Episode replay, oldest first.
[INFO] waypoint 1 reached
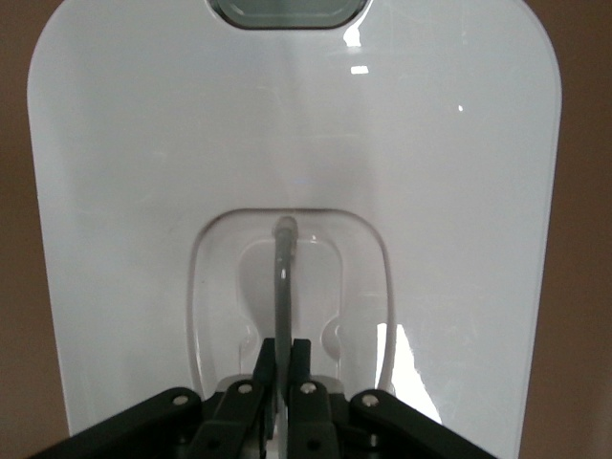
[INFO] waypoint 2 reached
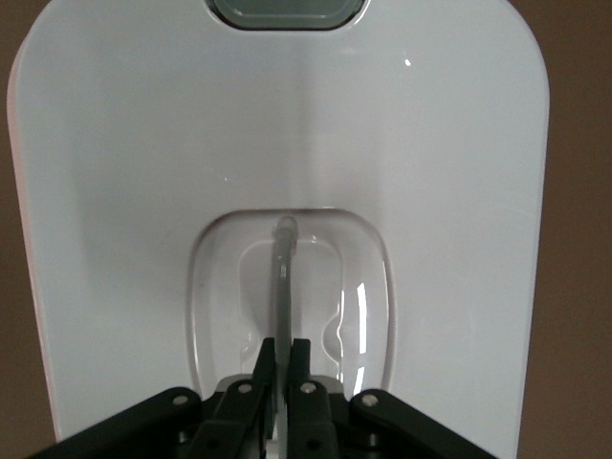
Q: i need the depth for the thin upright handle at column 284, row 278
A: 0.164 m from the camera.
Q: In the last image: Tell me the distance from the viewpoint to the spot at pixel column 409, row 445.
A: Close to 0.092 m.
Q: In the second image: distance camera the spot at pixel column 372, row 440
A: 0.104 m from the camera.
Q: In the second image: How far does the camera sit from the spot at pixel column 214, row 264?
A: Somewhere near 0.169 m.
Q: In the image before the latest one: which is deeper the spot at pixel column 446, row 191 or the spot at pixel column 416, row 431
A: The spot at pixel column 446, row 191 is more distant.
